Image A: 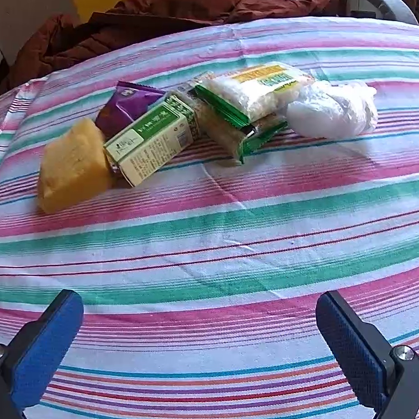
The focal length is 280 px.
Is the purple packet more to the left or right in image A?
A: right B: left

B

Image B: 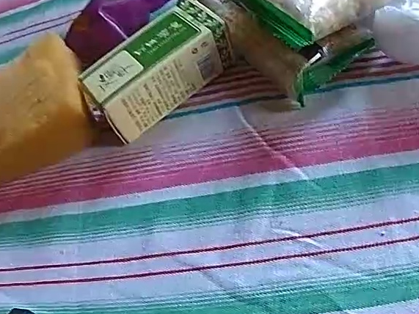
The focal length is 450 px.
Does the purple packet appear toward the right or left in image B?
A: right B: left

B

